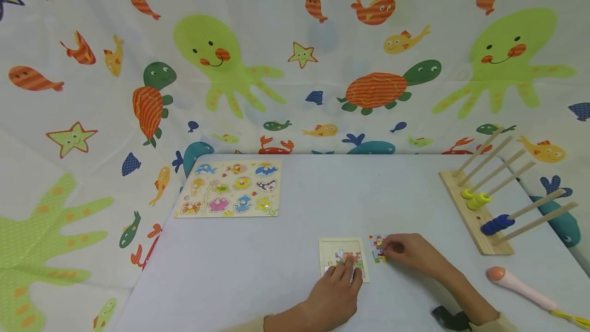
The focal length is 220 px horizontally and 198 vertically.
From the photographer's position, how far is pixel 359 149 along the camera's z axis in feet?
2.39

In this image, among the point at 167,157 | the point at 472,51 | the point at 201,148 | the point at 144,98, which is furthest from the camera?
the point at 201,148

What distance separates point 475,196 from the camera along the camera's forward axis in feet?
1.79

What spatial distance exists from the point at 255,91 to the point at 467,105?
0.55 meters

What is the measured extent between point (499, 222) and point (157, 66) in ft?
2.87

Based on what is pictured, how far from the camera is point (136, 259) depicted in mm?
496

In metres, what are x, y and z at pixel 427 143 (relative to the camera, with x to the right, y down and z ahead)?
(0.405, -0.081, 0.689)

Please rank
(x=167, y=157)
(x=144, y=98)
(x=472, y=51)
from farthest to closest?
(x=167, y=157), (x=144, y=98), (x=472, y=51)

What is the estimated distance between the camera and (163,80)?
0.53 metres

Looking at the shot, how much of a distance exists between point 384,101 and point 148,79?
1.911 ft

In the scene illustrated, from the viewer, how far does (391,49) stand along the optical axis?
0.46m

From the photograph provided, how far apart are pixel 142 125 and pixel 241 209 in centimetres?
32.7

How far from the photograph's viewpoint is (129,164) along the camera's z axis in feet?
1.44

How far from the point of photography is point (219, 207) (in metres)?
0.62

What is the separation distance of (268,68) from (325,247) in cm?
49.3

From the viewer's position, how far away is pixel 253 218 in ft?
1.95

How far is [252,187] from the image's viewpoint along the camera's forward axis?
655 millimetres

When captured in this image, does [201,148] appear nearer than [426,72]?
No

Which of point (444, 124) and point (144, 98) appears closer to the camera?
point (144, 98)

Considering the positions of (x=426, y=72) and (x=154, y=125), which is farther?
(x=154, y=125)

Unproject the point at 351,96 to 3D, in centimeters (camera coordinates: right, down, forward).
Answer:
(13.0, -19.9, 54.9)

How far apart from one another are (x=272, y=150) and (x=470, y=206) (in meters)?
0.60

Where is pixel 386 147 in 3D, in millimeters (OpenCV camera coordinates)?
(285, -70, 714)
